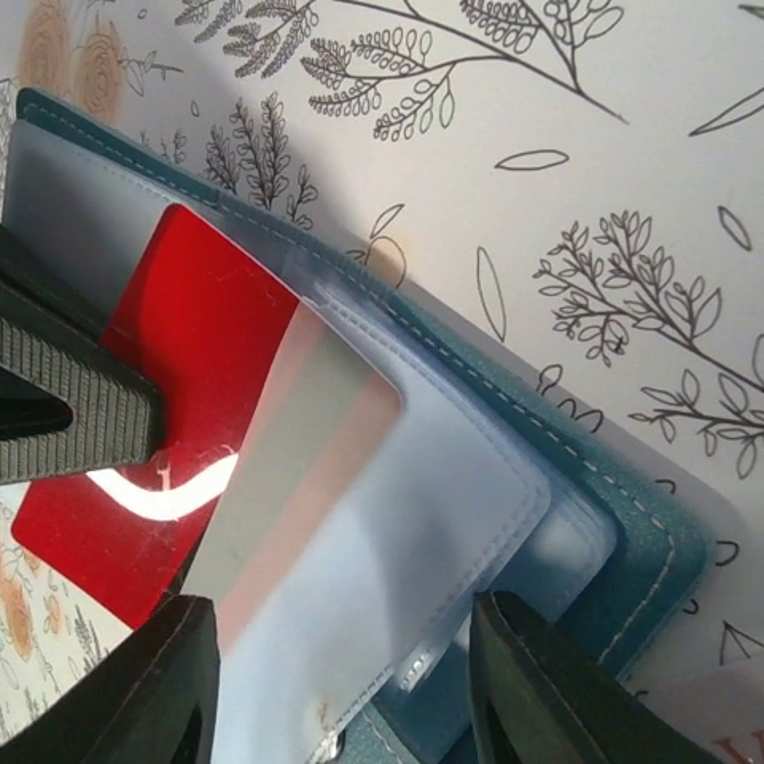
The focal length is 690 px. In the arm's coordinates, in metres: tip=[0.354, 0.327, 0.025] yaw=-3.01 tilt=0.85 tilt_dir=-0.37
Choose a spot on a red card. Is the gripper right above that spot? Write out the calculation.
Red card: pixel (113, 524)
Going straight down, the gripper lands at: (391, 615)
Gap right in the image ≈ -0.064 m
Gap up in the image ≈ 0.003 m
Image right, in the arm's axes = (cos(yaw), sin(yaw)) = (cos(-3.01), sin(-3.01)) = (-0.991, -0.131)
Image up, in the arm's axes = (-sin(yaw), cos(yaw)) = (0.131, -0.991)
Move = gap right × image right + gap up × image up = -0.064 × (-0.991, -0.131) + 0.003 × (0.131, -0.991) = (0.064, 0.005) m
Goal = tip + move = (0.354, 0.327) + (0.064, 0.005) = (0.418, 0.332) m
Distance to move = √(0.064² + 0.005²) = 0.064 m
Lined up (within 0.02 m)? 0.064 ≥ 0.02, so no
